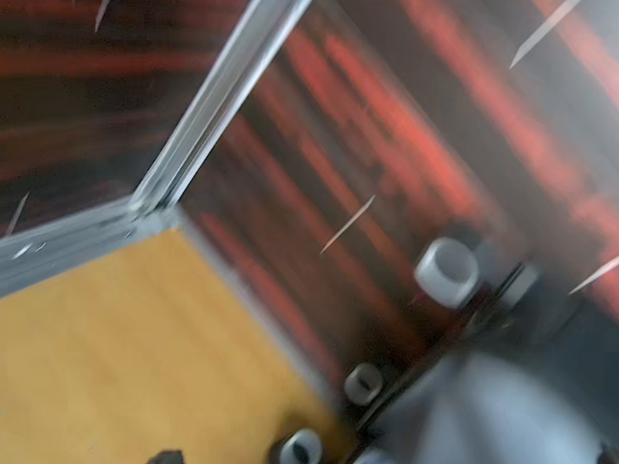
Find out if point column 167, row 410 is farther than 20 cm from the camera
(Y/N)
Y
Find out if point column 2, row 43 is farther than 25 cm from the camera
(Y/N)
Y
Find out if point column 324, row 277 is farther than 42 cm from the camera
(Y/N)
Y
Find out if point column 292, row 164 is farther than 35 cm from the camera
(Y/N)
Y
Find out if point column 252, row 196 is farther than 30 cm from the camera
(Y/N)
Y
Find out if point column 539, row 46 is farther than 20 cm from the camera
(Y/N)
Y
